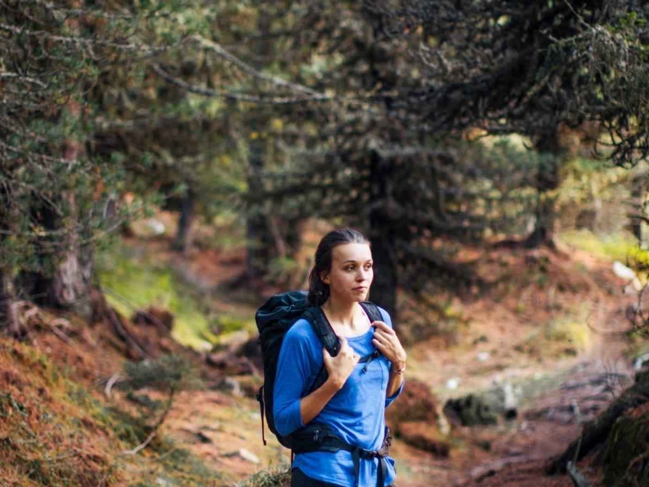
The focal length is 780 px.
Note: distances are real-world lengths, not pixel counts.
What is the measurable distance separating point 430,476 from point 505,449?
2.13 meters

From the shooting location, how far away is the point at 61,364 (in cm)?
959

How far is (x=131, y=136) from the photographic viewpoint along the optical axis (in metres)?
13.8

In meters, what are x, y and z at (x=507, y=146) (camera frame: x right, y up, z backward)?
(3.55, 1.89, -15.04)

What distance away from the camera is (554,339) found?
19586 mm

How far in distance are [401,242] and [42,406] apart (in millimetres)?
10392

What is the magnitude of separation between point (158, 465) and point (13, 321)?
293 cm

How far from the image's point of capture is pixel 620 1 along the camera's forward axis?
653cm

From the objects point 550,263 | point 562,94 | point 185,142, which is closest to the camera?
point 562,94

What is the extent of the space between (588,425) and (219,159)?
12.8 m

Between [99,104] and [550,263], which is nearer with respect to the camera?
[99,104]

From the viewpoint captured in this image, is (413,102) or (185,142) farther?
(185,142)

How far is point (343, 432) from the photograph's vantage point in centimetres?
379

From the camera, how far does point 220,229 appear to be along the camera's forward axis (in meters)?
27.2

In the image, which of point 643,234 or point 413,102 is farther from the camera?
point 643,234

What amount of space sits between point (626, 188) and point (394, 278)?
5.13m

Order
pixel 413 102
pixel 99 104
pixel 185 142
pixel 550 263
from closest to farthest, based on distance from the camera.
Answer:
pixel 413 102 → pixel 99 104 → pixel 185 142 → pixel 550 263

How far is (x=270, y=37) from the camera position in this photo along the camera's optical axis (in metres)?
17.4

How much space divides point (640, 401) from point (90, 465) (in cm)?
521

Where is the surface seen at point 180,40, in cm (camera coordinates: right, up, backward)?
(-169, 238, -914)

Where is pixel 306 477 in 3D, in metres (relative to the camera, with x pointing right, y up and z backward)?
(-0.08, -1.13, -3.76)

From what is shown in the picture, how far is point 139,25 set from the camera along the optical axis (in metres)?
8.96

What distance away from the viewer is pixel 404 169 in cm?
1623
